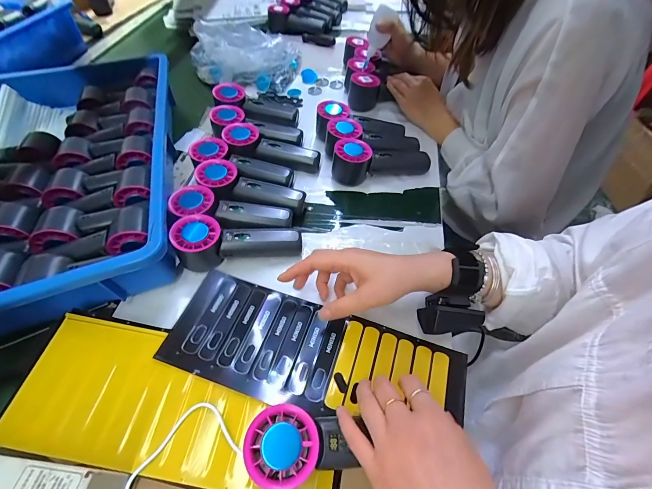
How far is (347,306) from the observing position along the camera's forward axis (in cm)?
31.8

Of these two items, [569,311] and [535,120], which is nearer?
[569,311]

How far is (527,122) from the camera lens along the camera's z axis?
0.411 meters

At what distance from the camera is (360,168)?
20.16 inches

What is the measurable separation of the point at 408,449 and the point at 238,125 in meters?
0.507

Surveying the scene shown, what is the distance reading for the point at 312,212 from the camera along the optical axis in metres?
0.479

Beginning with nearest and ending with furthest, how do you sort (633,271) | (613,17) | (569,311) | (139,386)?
(633,271), (569,311), (139,386), (613,17)

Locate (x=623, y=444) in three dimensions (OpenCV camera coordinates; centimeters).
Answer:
(17.6, 11.8, 18.9)

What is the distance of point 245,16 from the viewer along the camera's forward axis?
851 mm

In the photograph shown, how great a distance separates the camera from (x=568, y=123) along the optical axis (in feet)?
1.377

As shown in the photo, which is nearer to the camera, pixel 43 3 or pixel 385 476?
pixel 385 476

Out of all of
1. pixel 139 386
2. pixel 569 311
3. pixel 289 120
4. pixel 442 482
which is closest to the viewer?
pixel 442 482

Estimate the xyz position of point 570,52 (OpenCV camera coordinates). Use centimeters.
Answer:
(27.8, -21.8, 36.3)

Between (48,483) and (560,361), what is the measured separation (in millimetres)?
435

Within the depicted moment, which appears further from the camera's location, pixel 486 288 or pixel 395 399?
pixel 486 288

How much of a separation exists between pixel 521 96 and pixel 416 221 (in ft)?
0.675

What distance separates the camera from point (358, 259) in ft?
1.053

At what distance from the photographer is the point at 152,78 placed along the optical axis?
0.629 meters

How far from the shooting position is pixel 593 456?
198mm

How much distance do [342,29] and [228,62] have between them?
417mm

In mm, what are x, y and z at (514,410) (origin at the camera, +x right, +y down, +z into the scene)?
(161, 142, 273)

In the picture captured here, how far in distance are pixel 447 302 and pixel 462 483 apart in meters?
0.170

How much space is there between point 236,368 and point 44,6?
0.996m
